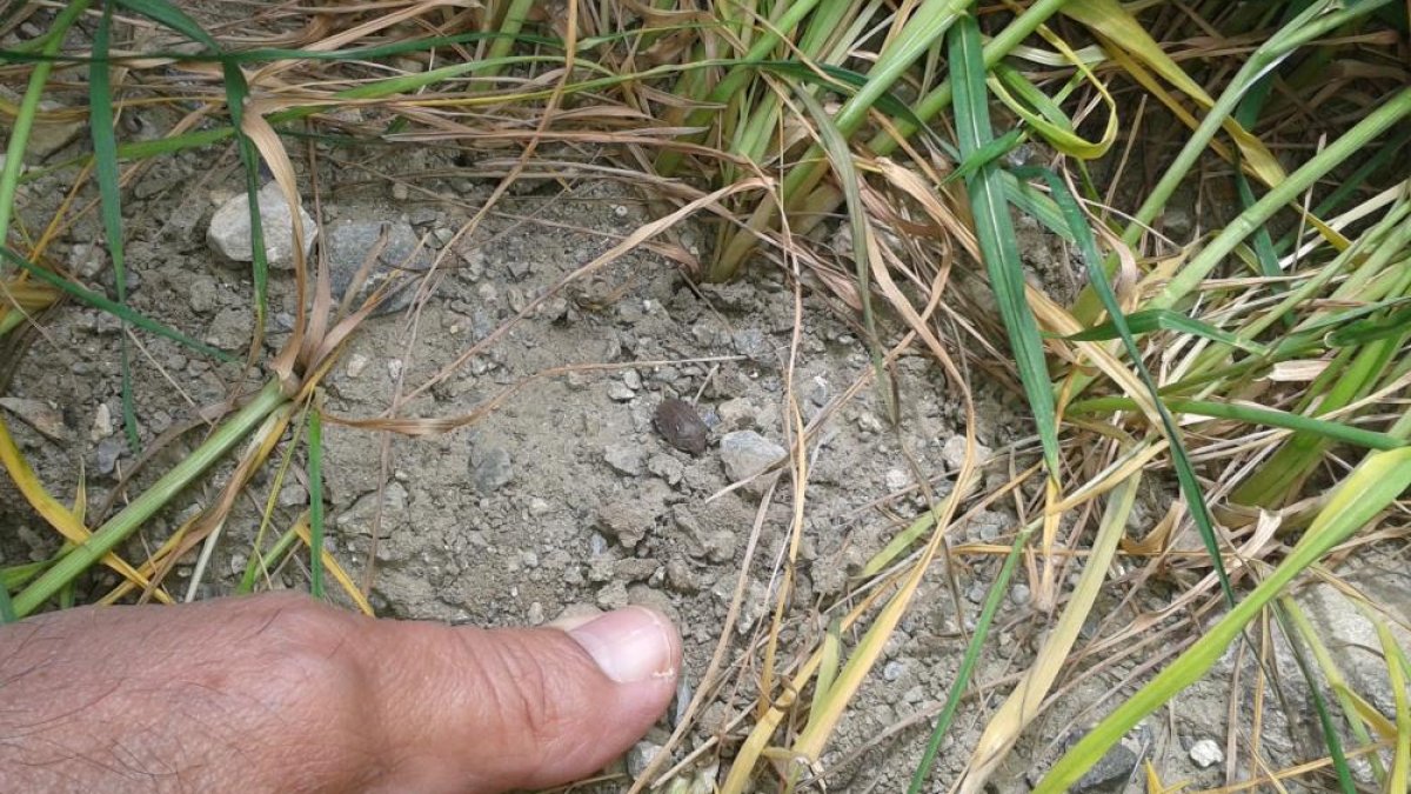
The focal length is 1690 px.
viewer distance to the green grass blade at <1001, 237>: 0.22 metres
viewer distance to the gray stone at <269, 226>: 0.23 metres
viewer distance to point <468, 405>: 0.23 metres
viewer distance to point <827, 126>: 0.22 metres
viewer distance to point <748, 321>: 0.23 metres
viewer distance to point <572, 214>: 0.23 metres
